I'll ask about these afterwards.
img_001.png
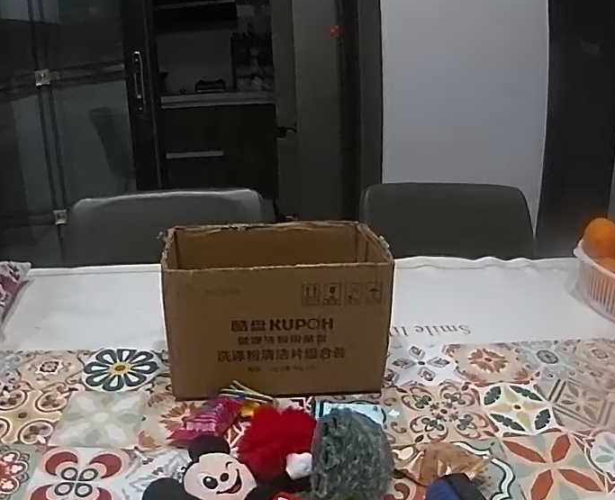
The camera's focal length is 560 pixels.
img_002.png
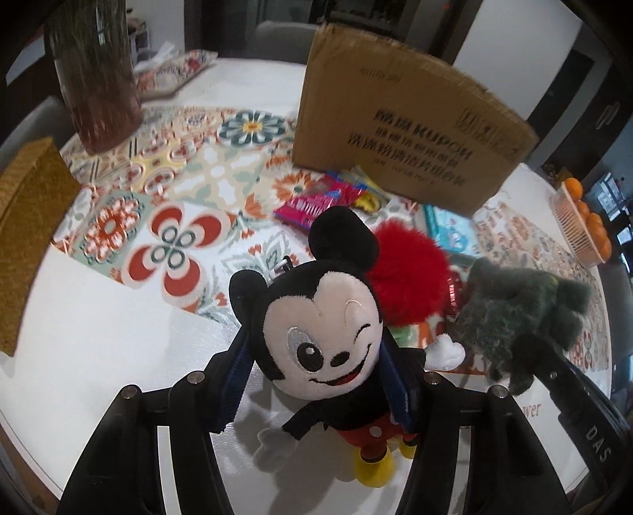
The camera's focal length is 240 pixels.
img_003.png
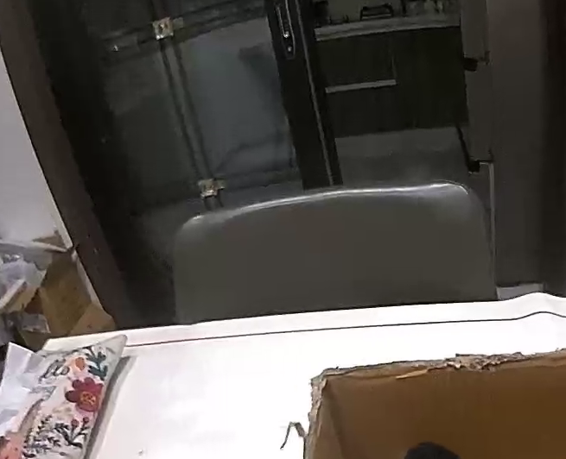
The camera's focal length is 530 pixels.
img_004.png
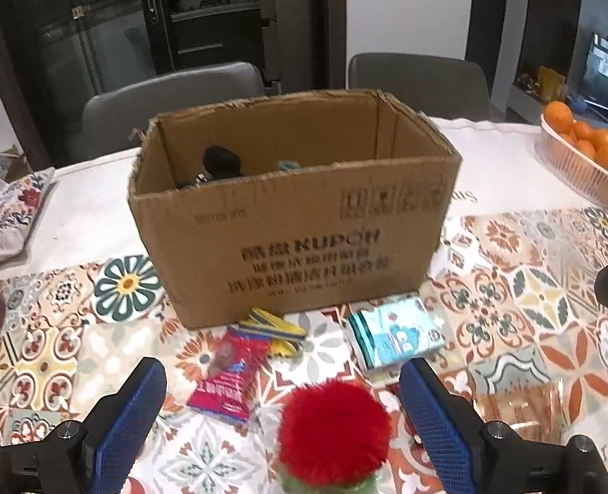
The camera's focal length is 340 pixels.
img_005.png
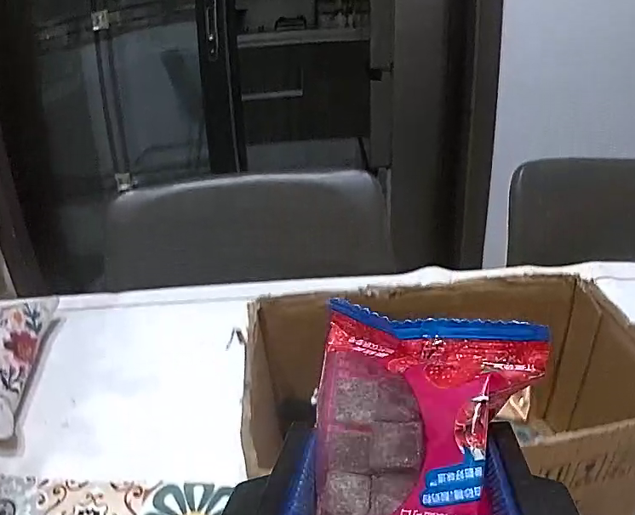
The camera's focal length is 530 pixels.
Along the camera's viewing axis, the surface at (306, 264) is 0.65 m out.
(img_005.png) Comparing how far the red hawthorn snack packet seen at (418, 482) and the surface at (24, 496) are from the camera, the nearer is the red hawthorn snack packet seen at (418, 482).
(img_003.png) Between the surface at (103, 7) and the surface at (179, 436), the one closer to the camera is the surface at (179, 436).
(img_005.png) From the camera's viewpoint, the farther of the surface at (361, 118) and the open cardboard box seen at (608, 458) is the surface at (361, 118).
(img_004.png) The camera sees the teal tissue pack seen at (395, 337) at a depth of 0.26 m.
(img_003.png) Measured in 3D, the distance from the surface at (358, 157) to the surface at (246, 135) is 1.62 m.
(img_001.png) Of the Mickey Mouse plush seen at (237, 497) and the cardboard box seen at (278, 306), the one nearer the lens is the Mickey Mouse plush.
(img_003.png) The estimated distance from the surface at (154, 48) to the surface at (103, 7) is 0.21 m.
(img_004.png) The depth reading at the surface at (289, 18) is 1.28 m.
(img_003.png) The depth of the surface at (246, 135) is 1.52 m.
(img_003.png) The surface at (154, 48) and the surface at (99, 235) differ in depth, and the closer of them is the surface at (154, 48).
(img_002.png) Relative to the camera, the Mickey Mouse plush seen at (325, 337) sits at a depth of 0.09 m.
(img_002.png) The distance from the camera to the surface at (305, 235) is 0.22 m.
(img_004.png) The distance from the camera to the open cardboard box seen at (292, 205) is 0.21 m.
